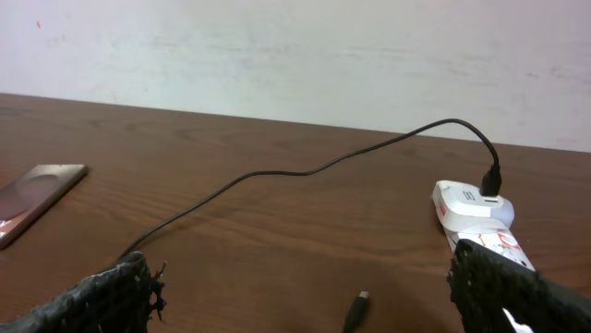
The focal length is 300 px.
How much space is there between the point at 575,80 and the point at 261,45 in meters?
0.54

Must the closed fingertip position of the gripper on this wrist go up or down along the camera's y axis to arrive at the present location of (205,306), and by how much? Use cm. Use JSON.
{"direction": "down", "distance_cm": 9.1}

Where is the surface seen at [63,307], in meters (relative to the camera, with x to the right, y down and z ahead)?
(-0.049, 0.031, 0.064)

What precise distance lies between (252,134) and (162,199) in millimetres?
228

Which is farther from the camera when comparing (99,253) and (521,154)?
(521,154)

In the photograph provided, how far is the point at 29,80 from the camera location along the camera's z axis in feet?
2.34

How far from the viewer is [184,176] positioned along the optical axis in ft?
1.46

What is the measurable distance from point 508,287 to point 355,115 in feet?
1.78

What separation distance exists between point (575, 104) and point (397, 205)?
0.40m

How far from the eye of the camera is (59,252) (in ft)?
1.03

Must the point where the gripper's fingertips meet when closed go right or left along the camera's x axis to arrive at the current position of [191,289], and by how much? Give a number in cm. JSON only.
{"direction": "left", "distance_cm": 9.4}

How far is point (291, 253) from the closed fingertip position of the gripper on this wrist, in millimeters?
232

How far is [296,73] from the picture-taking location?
1.882ft

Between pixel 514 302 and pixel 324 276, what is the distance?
0.24 meters

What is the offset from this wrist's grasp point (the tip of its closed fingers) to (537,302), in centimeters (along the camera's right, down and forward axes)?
(5.1, -0.6, -3.3)

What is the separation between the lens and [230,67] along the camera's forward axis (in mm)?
595

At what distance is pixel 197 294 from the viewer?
275mm

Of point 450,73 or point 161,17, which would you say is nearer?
point 450,73

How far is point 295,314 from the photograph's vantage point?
0.26m

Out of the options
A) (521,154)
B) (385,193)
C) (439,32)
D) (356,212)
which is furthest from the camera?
(521,154)

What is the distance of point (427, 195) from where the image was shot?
1.363 ft

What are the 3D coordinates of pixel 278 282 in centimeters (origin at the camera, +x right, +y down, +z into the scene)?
(-1.4, 11.3, 28.8)

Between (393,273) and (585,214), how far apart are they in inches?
11.72

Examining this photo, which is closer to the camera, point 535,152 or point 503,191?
point 503,191

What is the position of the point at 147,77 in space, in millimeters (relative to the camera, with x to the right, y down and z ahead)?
(-314, -189, 643)

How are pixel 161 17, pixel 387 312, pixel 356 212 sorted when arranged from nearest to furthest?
1. pixel 387 312
2. pixel 356 212
3. pixel 161 17

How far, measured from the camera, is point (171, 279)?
0.945ft
